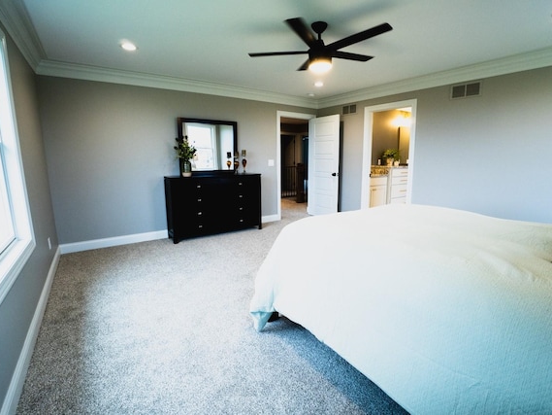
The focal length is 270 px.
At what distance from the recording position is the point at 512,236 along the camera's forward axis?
1.54 meters

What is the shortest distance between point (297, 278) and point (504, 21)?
9.44 ft

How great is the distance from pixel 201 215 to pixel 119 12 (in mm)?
2597

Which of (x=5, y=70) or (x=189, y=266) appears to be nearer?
(x=5, y=70)

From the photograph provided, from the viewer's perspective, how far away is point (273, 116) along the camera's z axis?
5257mm

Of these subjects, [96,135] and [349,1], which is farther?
[96,135]

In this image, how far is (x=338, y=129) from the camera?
17.1ft

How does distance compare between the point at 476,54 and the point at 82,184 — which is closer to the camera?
the point at 476,54

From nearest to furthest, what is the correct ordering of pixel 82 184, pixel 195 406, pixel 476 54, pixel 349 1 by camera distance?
pixel 195 406
pixel 349 1
pixel 476 54
pixel 82 184

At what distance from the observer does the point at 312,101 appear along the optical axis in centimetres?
569

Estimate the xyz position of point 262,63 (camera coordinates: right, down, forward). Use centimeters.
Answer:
(-16, -182, 346)

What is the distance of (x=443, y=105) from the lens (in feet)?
12.5

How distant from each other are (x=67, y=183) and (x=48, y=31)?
1.81 meters

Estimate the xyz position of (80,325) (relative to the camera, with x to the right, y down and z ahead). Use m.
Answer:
(-1.47, 0.89, 2.13)

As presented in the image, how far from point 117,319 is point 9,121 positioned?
1.72m

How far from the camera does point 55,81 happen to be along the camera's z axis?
3.54 meters

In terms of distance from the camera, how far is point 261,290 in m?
1.89

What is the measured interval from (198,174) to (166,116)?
0.98 m

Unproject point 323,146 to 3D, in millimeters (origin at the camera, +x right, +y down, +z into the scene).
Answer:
(987, -1255, 5542)

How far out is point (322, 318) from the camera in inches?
59.5

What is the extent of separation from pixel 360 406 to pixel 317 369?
316 mm

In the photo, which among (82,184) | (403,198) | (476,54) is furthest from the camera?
(403,198)

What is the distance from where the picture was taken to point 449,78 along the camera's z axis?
3.69 meters
